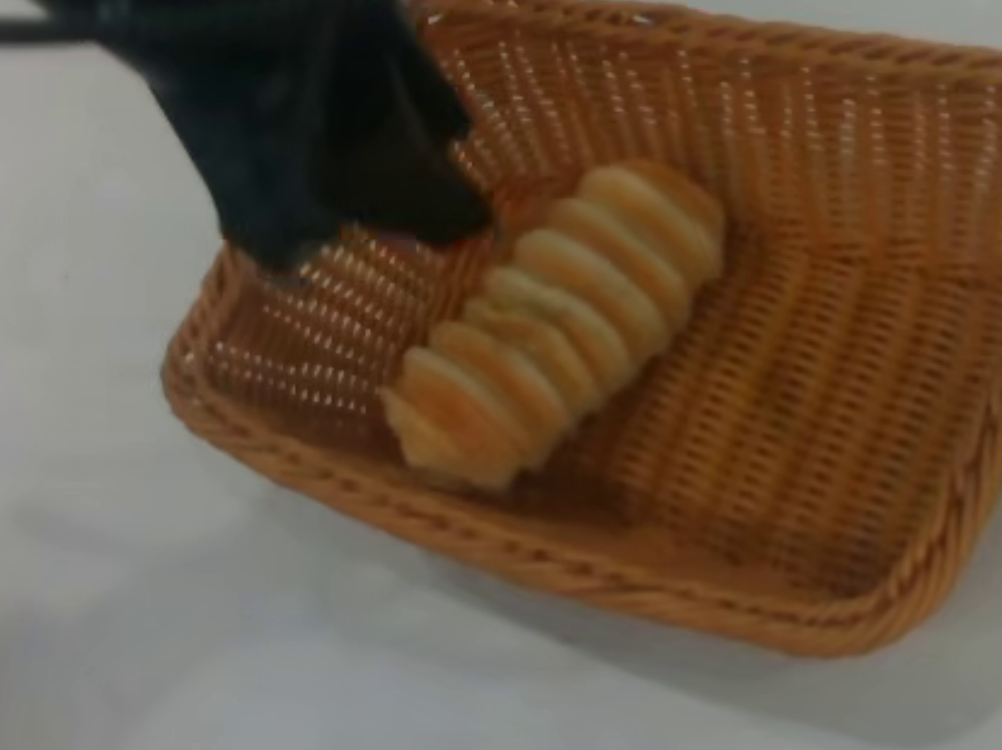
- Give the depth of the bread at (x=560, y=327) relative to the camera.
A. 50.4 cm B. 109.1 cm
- A. 50.4 cm
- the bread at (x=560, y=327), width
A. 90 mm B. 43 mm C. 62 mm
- C. 62 mm
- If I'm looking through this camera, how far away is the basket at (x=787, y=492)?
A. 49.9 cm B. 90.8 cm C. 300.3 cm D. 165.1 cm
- A. 49.9 cm
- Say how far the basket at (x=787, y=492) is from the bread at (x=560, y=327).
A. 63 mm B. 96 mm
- B. 96 mm
